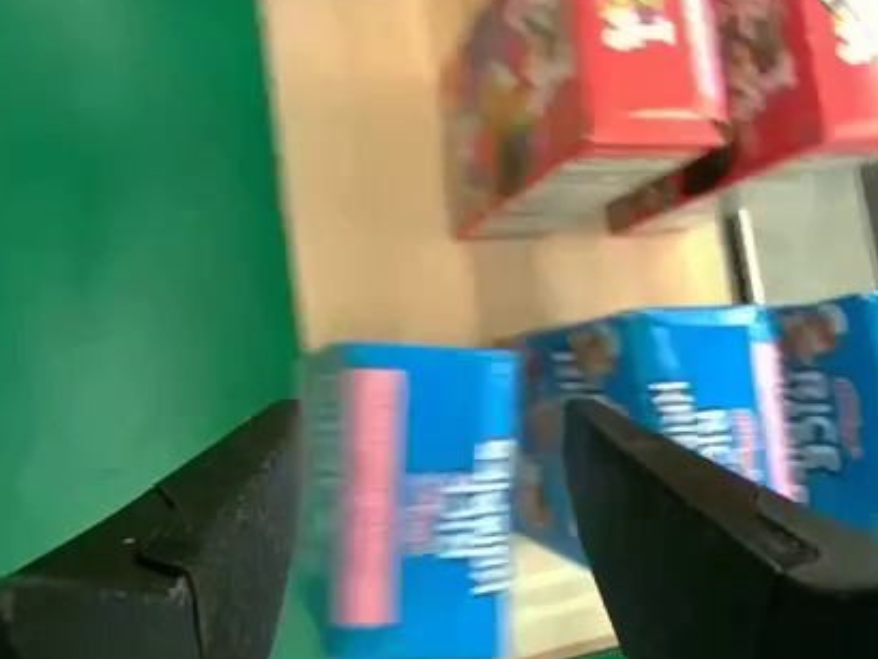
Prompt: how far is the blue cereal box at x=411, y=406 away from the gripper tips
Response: 5.3 centimeters

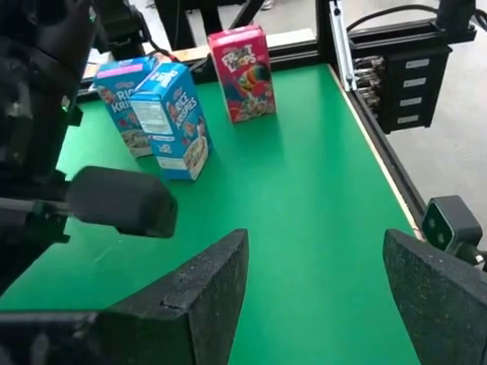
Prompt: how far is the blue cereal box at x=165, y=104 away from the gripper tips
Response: 29.1 centimeters

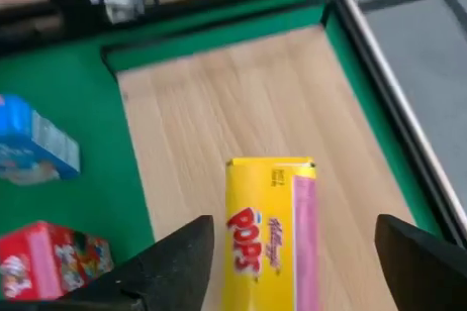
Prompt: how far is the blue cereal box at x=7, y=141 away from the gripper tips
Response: 33.0 centimeters

